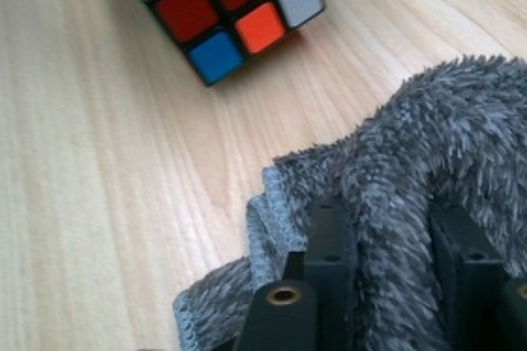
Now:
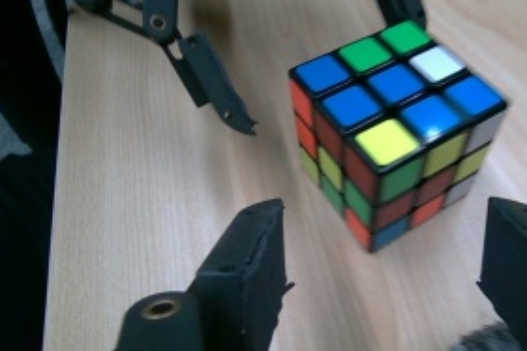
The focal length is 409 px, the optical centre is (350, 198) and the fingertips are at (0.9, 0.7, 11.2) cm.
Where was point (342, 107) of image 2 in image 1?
out of view
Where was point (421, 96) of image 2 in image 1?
out of view
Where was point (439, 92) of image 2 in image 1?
out of view
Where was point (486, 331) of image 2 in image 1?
[301, 151]
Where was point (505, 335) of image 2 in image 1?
[318, 154]
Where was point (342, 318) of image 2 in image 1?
[172, 170]
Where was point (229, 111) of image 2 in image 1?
out of view
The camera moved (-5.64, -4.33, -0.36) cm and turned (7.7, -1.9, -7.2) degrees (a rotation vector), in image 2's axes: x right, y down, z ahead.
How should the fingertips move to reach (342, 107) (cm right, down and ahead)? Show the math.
In image 1: out of view, so can't triangulate
Estimated depth ≈ 13.5 cm
Right of the camera = (x - centre x) * depth / focal length = (342 - 350) * 13.5 / 409 = -0.3 cm
Down from the camera = (y - centre y) * depth / focal length = (107 - 198) * 13.5 / 409 = -3.0 cm
Offset = (right, down, depth) - fingertips = (-0.3, -3.0, 13.5) - (0.9, 0.7, 11.2) = (-1.2, -3.7, 2.3) cm
Between the fingers? no
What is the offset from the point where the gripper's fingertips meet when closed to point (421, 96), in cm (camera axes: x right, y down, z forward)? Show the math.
In image 1: out of view, so can't triangulate
Estimated depth ≈ 13.8 cm
Right of the camera = (x - centre x) * depth / focal length = (421 - 350) * 13.8 / 409 = 2.4 cm
Down from the camera = (y - centre y) * depth / focal length = (96 - 198) * 13.8 / 409 = -3.4 cm
Offset = (right, down, depth) - fingertips = (2.4, -3.4, 13.8) - (0.9, 0.7, 11.2) = (1.5, -4.1, 2.6) cm
Between the fingers? no
